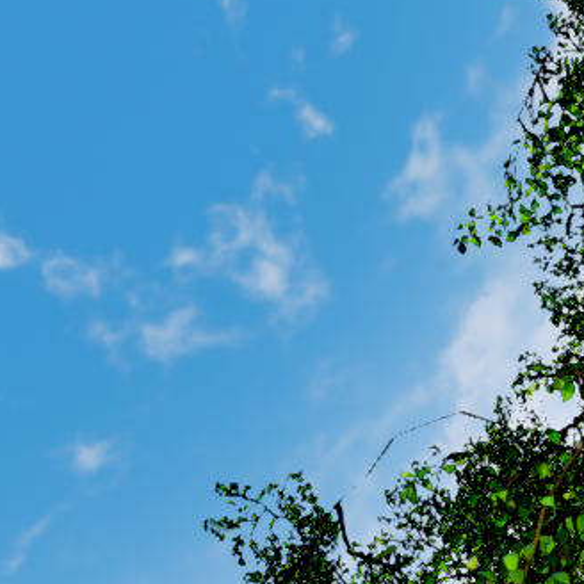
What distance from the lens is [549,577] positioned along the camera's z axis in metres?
2.90

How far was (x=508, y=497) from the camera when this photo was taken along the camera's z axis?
3.64 meters

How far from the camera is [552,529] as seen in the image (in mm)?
3585

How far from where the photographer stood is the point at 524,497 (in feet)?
11.7

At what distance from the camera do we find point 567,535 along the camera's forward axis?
310 centimetres

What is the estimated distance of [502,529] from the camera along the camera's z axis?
304 centimetres

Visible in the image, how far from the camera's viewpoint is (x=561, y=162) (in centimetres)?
621
